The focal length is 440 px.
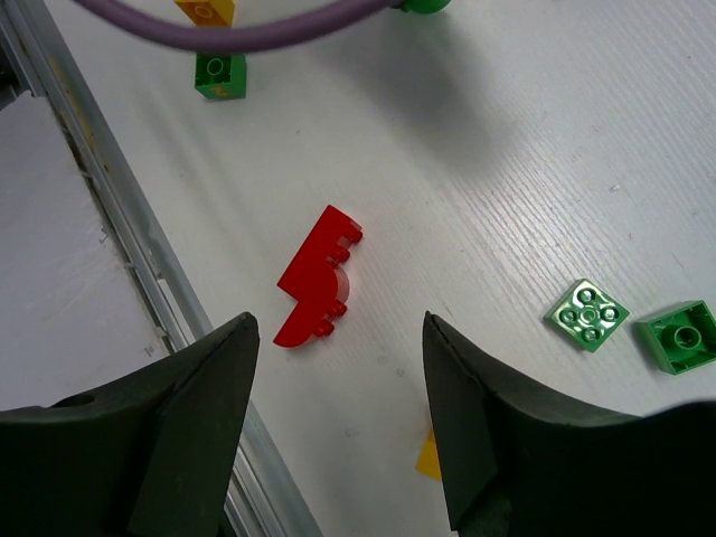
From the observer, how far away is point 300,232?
0.321m

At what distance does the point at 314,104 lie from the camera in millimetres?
326

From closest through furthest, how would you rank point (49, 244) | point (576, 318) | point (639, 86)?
point (576, 318), point (639, 86), point (49, 244)

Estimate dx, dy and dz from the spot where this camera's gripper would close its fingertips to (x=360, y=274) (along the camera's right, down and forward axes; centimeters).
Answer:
(0.8, -1.7, 15.9)

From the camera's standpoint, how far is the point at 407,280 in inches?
11.82

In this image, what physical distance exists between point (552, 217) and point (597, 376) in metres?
0.103

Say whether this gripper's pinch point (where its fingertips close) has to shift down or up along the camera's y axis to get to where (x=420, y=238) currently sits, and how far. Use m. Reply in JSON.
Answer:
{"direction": "up", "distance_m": 0.041}

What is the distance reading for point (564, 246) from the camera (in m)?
0.278

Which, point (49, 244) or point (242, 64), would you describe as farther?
point (49, 244)

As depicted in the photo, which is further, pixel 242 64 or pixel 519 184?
pixel 242 64

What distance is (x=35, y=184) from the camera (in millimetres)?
380

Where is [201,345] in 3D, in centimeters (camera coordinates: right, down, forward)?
(-4.0, 1.8, 11.2)

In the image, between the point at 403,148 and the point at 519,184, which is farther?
the point at 403,148

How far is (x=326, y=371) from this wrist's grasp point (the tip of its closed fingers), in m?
0.168

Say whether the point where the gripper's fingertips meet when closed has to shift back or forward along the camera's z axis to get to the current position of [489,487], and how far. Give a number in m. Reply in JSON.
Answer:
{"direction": "back", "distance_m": 0.075}

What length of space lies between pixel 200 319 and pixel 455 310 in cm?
19.4

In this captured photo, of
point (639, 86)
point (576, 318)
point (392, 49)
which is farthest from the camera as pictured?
point (392, 49)

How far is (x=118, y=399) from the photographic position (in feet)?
0.251

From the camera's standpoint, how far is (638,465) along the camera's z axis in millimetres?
41

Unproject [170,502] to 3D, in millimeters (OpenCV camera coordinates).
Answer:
(-35, 42, 80)

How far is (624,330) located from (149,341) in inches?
13.17

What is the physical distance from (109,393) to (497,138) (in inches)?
10.96

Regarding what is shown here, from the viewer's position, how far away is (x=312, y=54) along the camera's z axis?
33.0 centimetres

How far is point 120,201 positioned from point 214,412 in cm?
32.9

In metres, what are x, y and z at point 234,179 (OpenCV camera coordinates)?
(-0.096, -0.074, 0.338)

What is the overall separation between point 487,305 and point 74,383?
33.0 cm

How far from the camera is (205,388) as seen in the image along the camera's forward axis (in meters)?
0.098
